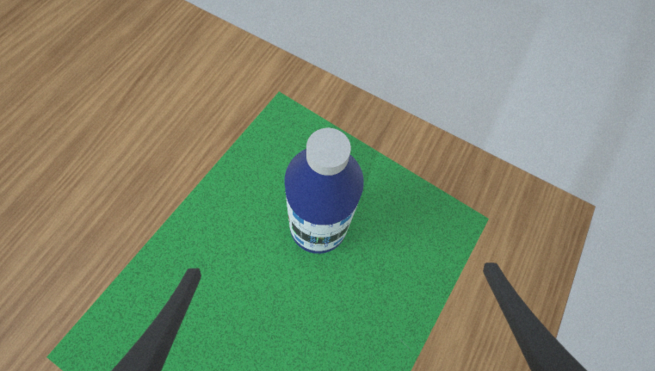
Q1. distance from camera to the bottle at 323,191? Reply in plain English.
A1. Close to 0.285 metres.

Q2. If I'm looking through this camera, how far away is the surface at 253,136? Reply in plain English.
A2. It's roughly 0.476 metres from the lens.

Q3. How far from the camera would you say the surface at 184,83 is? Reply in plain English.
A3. I'd estimate 0.499 metres.

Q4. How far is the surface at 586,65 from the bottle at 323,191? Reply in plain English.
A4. Roughly 1.770 metres in a straight line.

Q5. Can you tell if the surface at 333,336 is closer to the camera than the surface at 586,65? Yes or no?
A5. yes

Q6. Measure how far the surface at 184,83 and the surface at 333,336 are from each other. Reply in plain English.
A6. 0.357 metres or so.

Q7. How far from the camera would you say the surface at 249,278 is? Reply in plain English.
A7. Roughly 0.413 metres from the viewpoint.

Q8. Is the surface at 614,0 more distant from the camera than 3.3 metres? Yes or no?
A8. no

